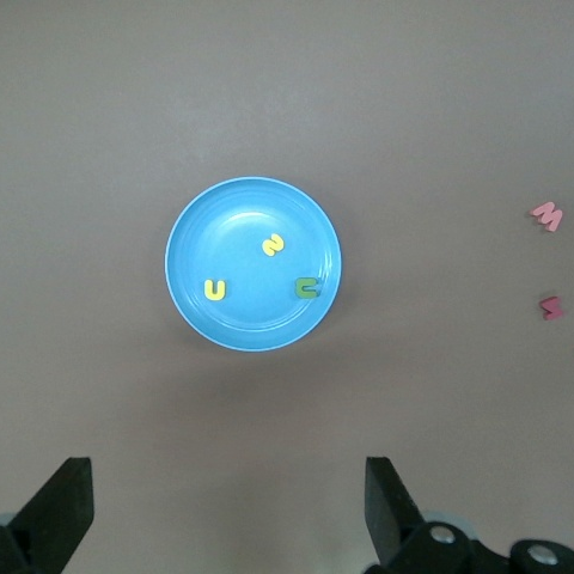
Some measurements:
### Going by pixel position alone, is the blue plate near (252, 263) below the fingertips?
No

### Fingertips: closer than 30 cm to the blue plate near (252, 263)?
No

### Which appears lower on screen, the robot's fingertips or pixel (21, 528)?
Pixel (21, 528)

